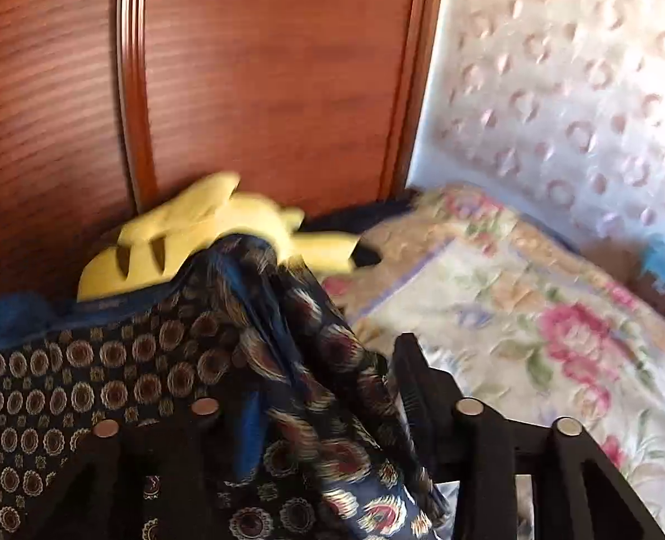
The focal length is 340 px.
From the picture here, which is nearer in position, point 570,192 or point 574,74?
point 574,74

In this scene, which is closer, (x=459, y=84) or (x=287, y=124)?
(x=287, y=124)

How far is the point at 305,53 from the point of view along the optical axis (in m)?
0.63

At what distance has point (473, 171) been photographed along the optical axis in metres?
1.71

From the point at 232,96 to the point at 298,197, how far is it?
0.32 meters

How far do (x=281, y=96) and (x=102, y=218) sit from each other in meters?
0.44

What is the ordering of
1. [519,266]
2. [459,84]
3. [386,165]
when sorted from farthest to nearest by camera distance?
1. [459,84]
2. [386,165]
3. [519,266]

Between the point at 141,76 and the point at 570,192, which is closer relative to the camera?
the point at 141,76

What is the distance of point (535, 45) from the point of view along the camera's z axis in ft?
3.80

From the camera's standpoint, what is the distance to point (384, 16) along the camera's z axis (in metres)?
0.69

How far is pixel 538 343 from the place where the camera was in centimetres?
61.7

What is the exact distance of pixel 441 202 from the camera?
933mm

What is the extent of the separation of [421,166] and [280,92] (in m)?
1.47

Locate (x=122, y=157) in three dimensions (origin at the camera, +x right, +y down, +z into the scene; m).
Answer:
(-0.379, -0.198, 0.515)

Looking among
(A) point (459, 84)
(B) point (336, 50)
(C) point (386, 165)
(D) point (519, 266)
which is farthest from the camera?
(A) point (459, 84)

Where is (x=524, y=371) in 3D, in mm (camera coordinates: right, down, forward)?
(362, 195, 563)

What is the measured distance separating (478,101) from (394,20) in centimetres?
102.7

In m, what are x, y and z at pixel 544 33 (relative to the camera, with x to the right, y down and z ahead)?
(0.992, -1.095, 1.091)

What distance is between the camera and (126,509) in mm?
48

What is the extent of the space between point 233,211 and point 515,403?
56.9 centimetres

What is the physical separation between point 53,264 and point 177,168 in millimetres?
314

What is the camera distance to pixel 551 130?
1294 mm

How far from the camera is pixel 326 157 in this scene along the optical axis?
84.3 cm
